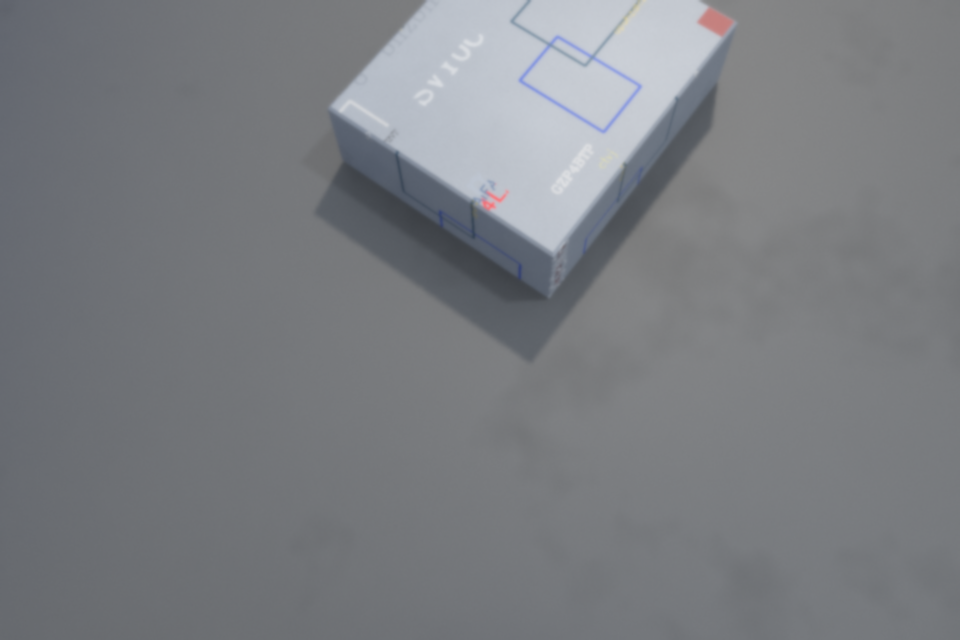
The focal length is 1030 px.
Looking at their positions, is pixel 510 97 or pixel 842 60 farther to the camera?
pixel 842 60

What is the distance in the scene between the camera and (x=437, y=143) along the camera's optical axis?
0.263 m

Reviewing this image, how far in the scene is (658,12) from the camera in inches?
10.88

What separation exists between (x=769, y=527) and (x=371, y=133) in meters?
0.141

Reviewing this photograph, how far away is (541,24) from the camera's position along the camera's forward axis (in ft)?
0.905

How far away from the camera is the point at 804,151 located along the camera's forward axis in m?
0.292

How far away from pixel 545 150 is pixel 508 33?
0.122 ft

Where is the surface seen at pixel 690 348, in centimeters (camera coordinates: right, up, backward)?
(5.6, -0.8, -27.2)

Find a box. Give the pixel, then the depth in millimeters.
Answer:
(529, 116), 266 millimeters

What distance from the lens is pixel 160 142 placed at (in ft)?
0.977

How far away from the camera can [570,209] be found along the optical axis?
25.6 cm

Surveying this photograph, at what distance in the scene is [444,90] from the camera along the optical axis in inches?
10.59

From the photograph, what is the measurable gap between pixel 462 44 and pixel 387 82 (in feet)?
0.075

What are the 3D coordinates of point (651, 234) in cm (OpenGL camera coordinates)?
(4.7, 2.4, -28.4)

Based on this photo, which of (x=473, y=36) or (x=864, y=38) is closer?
(x=473, y=36)

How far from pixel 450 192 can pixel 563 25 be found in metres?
0.057

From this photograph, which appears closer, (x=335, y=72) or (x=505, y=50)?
(x=505, y=50)

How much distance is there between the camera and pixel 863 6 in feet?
1.015
